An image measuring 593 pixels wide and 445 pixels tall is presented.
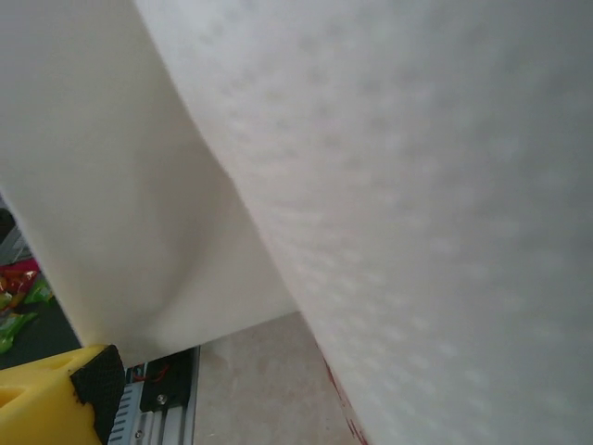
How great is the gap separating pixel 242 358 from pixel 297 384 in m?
0.098

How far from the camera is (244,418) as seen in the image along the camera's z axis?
47.7cm

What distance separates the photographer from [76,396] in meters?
0.079

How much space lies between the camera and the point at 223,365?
0.543 meters

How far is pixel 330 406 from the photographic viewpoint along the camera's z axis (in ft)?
1.523

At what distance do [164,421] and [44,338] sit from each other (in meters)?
0.310

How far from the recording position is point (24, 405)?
6.5cm

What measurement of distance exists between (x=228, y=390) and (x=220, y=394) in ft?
0.042

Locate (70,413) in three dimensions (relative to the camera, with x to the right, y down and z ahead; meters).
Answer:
(-0.047, 0.039, 0.076)

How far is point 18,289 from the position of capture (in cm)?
76.1

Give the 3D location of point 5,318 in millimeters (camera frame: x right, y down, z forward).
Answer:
(-564, 178, 697)

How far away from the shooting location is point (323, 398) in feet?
1.555

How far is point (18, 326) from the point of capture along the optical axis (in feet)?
2.221

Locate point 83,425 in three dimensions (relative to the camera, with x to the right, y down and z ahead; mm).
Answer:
(-47, 44, 80)

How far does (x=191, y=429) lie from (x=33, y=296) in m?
0.491

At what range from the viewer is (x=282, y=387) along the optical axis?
49.8 cm
